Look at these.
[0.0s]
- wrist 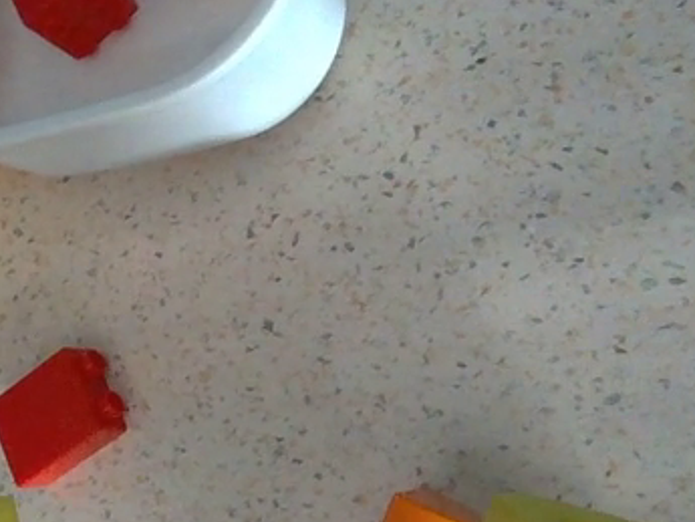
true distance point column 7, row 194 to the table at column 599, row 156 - 0.210 meters
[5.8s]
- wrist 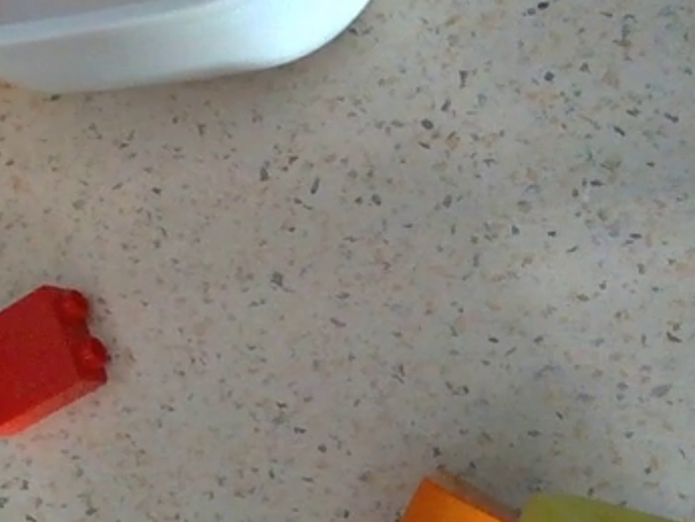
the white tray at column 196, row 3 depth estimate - 0.167 meters
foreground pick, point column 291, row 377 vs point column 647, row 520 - point column 647, row 520
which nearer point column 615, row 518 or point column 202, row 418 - point column 615, row 518
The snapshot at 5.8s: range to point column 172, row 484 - 0.219 meters
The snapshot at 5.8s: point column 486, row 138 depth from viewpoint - 0.215 meters
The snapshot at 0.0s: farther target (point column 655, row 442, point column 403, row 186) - point column 403, row 186
